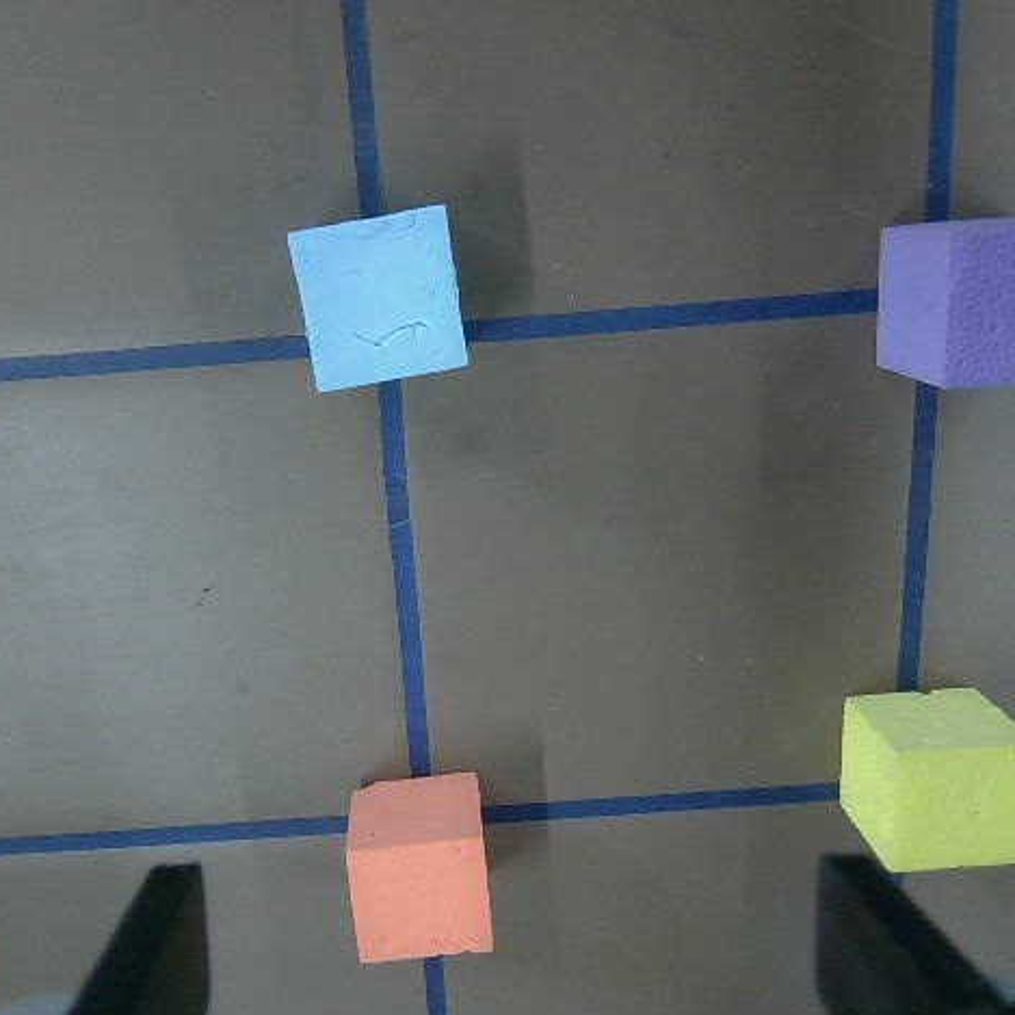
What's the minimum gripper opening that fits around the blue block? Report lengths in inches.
2.3 inches
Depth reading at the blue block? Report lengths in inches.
14.7 inches
